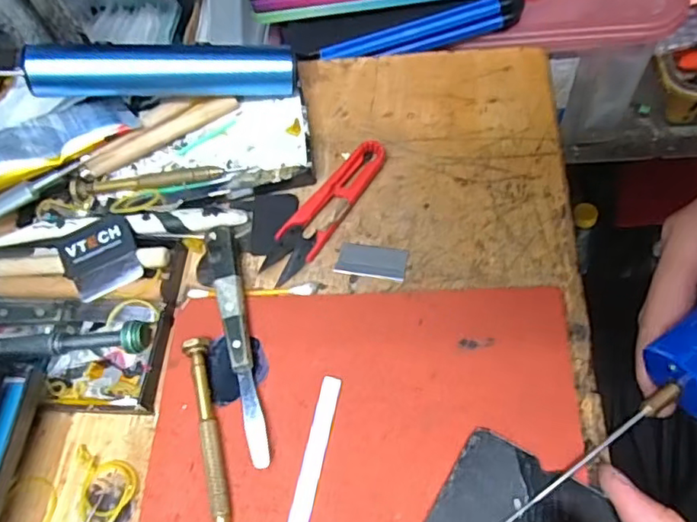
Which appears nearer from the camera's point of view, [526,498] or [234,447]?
[526,498]

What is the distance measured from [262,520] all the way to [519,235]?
0.194 m

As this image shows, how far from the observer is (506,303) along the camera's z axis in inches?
11.64

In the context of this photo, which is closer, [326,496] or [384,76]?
[326,496]

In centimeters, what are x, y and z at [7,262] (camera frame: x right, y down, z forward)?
(-19.2, 0.1, 33.8)

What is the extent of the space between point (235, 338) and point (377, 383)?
2.99 inches

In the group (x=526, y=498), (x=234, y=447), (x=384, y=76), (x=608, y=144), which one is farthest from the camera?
(x=608, y=144)

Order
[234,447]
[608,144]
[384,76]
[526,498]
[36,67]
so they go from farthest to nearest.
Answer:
1. [608,144]
2. [384,76]
3. [36,67]
4. [234,447]
5. [526,498]

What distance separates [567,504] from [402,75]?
0.885 feet

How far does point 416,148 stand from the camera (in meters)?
0.354

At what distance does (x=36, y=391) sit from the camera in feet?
1.013

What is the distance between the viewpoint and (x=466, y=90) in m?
0.369

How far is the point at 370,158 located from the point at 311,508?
0.647ft

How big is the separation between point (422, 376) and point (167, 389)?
131 millimetres

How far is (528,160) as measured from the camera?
0.338 metres

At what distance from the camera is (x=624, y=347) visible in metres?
0.446

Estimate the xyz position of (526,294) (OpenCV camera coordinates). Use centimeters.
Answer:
(9.2, 1.7, 29.7)

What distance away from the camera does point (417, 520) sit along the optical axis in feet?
0.842

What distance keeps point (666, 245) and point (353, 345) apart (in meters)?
0.159

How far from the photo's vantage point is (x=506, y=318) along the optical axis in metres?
0.292

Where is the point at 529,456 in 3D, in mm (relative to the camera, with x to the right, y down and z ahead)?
(82, 89, 261)

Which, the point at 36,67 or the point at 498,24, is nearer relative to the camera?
the point at 36,67

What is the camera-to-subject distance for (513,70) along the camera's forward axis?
370 mm
